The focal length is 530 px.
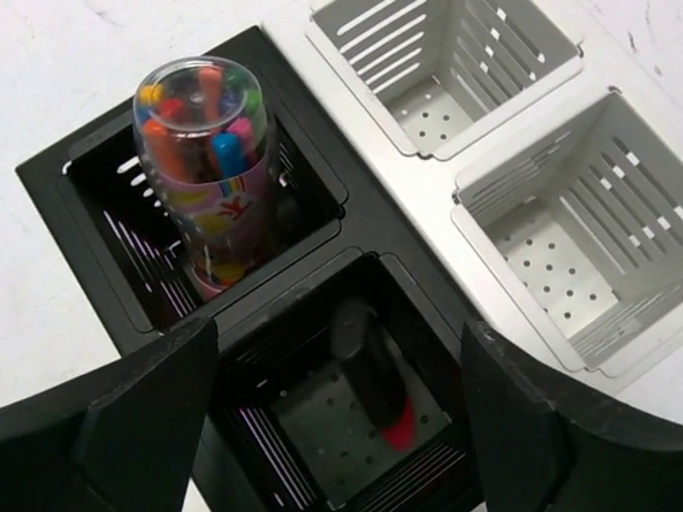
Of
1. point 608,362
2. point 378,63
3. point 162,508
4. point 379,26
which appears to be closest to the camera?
point 162,508

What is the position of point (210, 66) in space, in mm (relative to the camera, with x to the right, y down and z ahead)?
(-44, -64, 181)

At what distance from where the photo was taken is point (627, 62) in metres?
0.20

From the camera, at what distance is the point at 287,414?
277 millimetres

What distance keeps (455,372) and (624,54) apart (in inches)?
5.34

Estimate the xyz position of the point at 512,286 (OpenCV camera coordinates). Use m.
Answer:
(0.057, 0.010, 0.172)

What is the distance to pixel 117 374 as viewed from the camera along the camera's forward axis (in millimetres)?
101

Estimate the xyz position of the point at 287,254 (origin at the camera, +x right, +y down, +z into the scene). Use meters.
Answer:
(-0.018, 0.000, 0.179)

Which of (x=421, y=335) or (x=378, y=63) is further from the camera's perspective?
(x=378, y=63)

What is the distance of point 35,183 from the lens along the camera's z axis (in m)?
0.19

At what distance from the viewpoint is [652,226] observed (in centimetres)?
21.8

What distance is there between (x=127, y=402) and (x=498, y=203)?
0.20 m

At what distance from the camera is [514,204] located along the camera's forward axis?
28.0 centimetres

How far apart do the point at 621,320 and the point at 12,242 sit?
1.125ft

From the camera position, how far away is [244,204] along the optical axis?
19.0 centimetres

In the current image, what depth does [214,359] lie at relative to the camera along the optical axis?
0.15 m

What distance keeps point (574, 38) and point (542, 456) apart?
0.17 metres

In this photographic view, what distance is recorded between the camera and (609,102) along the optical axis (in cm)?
19.9

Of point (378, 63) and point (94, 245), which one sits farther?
point (378, 63)

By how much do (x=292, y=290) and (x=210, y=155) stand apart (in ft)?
0.17

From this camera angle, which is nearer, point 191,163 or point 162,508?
point 162,508

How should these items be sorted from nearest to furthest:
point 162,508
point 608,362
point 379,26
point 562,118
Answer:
point 162,508
point 608,362
point 562,118
point 379,26

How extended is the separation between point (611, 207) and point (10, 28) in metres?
0.40
